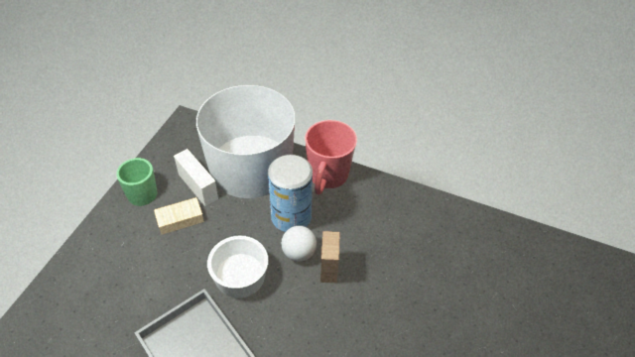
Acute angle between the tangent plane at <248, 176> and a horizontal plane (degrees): 86 deg
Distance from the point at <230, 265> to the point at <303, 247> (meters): 0.117 m
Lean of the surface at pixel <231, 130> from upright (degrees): 4 deg
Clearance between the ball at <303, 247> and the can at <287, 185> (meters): 0.010 m
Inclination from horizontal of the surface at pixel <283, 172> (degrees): 0 deg
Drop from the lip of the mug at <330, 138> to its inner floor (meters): 0.085 m
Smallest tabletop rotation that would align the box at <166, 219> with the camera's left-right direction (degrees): 22 deg
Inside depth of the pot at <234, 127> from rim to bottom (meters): 0.115 m
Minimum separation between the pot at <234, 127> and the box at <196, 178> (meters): 0.010 m
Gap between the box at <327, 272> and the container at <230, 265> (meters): 0.079 m
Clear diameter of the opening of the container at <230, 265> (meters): 0.078 m
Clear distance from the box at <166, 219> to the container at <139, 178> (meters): 0.032 m
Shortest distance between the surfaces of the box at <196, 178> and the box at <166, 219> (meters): 0.008 m
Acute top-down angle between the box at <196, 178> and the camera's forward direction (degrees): 40 deg
